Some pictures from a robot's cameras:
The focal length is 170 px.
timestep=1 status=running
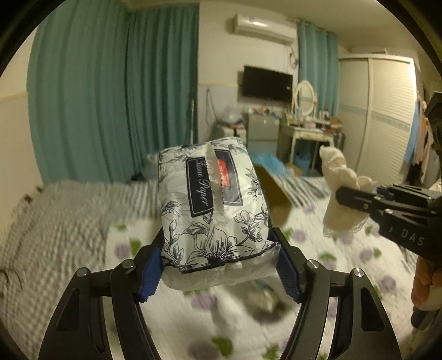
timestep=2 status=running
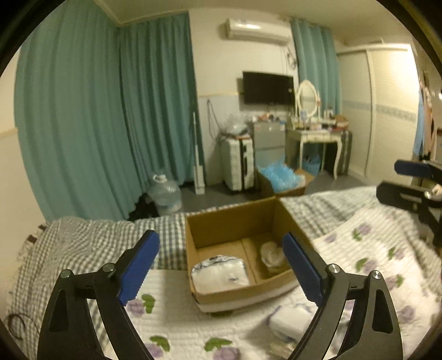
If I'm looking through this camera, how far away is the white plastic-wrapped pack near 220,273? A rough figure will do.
0.22 meters
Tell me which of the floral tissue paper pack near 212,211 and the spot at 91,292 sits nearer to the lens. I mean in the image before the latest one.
the spot at 91,292
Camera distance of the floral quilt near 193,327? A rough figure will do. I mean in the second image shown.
0.23 meters
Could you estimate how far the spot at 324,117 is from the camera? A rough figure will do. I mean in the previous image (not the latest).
2.00 meters
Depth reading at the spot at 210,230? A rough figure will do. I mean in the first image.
0.10 meters
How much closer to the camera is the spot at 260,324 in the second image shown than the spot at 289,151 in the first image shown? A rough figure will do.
1.76 meters
